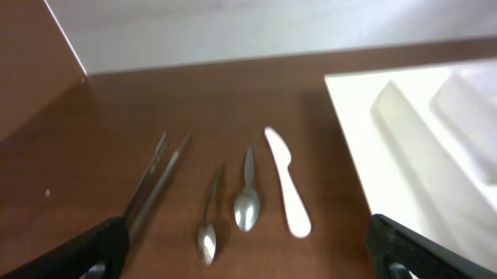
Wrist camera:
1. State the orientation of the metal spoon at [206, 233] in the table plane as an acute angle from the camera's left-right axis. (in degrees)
90
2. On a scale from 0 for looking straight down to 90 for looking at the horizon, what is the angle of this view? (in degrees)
50
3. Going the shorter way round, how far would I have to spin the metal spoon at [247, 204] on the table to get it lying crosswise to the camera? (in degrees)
82
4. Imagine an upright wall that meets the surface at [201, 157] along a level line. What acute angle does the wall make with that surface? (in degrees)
90
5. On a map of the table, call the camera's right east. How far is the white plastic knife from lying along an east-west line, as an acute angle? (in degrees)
84
